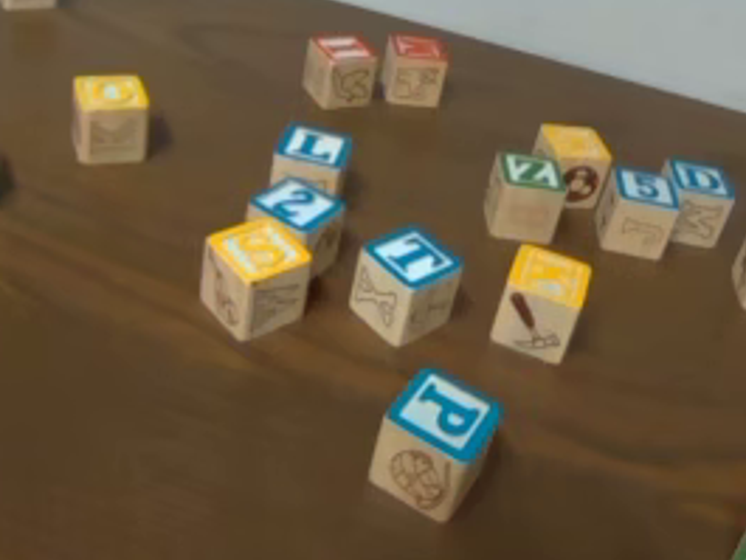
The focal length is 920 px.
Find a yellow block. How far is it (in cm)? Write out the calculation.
Position in the image: (550, 277)
Edges: (513, 263), (588, 288)
Size in the image = √((588 - 513)² + (288 - 263)²) = 79 px
Actual size ≈ 3.1 cm
Depth = focal length × actual size / size in the image = 920 × 3.1 / 79 = 36.1 cm
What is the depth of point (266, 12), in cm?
60.0
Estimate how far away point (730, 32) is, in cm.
59.1
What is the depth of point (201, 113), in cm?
47.7
